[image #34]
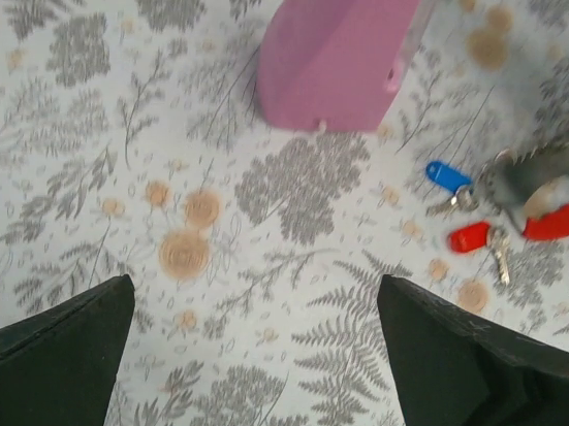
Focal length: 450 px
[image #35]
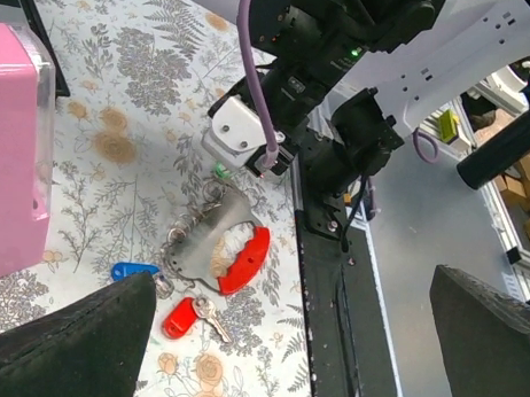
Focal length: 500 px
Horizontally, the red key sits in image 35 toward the left.
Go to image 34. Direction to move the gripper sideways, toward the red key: right.
